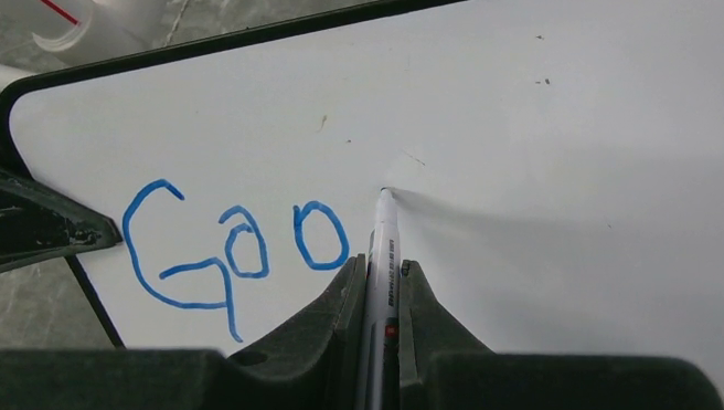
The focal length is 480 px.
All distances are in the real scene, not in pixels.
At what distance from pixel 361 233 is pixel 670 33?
0.14 m

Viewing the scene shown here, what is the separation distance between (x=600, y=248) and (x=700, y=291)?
1.84 inches

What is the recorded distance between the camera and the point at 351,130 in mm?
191

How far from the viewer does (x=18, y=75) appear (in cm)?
47.0

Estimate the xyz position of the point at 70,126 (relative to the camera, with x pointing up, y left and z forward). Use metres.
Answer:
(0.033, 0.122, 0.212)

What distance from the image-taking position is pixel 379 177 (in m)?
0.20

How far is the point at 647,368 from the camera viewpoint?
32 millimetres

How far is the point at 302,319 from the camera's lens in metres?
0.10

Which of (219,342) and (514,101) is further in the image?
(219,342)

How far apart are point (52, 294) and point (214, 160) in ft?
1.04

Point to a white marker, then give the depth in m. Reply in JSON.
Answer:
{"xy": [382, 267], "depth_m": 0.132}

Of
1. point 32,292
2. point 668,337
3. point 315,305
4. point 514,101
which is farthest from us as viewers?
point 32,292

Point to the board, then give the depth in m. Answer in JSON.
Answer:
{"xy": [611, 113], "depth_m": 0.170}

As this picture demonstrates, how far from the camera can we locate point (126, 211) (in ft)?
0.74

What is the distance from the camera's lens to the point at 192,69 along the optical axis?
193 millimetres

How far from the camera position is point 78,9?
240 mm

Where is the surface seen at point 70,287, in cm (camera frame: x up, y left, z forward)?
(-7.1, 24.8, 42.8)

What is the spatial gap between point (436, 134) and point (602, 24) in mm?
70

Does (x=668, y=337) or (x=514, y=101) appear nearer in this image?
(x=514, y=101)
